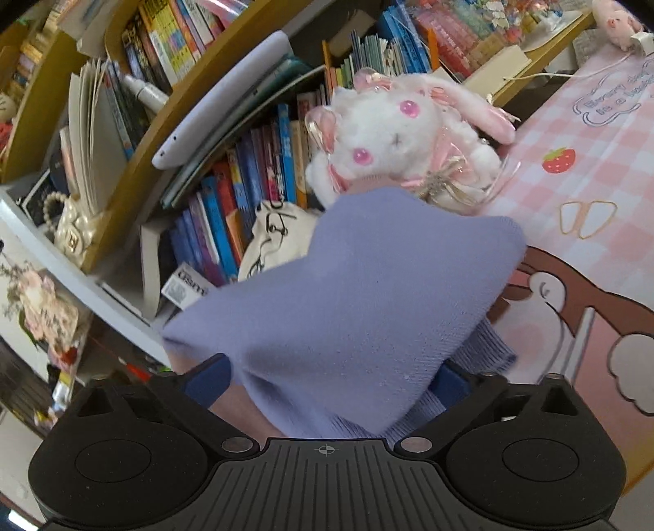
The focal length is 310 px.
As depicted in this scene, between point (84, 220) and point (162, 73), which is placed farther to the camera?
point (84, 220)

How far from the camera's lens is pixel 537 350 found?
142mm

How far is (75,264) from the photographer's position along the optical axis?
1.243 ft

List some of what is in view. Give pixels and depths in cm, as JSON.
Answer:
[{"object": "white plush rabbit", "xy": [400, 130], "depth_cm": 23.1}, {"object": "cream canvas bag", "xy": [278, 233], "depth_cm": 39.3}, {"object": "bookshelf", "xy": [229, 163], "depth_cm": 39.6}, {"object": "folded lilac garment", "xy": [368, 302], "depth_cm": 16.2}]

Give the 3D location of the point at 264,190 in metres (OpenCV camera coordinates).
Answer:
(-0.088, -0.129, 0.405)

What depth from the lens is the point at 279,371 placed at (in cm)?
16.2

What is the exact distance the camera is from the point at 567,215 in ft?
0.559

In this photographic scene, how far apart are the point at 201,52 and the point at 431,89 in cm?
30.9

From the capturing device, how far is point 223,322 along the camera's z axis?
0.612ft

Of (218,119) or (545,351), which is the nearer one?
(545,351)

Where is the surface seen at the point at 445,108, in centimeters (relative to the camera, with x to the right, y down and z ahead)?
(10.7, -15.9, 23.1)

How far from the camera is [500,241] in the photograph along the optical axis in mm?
159

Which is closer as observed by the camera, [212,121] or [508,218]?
[508,218]

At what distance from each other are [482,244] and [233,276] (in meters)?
0.388

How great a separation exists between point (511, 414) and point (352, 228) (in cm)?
16.0

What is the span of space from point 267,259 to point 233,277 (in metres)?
0.111

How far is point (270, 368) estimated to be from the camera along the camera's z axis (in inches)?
6.41

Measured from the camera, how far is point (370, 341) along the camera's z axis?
0.488ft
